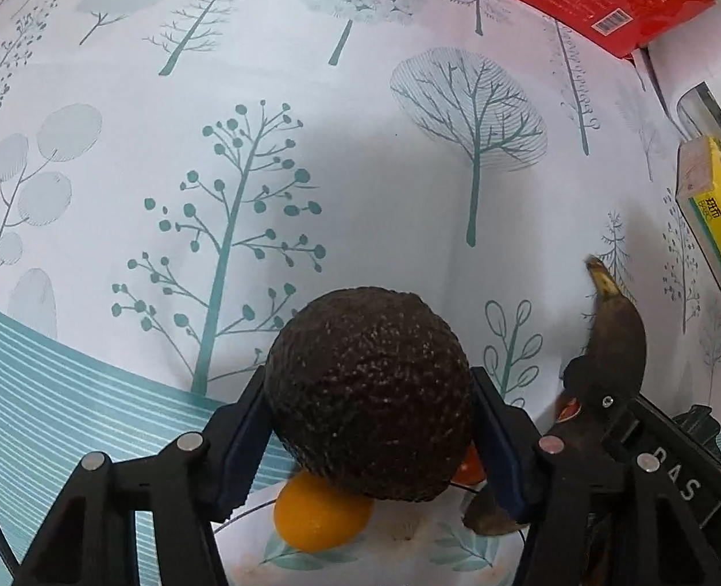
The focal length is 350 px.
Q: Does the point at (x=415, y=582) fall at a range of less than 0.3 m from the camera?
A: Yes
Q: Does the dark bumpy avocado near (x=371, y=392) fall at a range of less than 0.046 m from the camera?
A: No
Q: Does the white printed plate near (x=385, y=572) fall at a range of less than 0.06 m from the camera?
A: No
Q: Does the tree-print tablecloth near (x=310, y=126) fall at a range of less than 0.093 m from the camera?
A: No
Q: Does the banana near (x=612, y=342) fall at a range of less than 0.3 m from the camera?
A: Yes
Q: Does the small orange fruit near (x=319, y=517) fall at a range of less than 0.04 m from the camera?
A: No
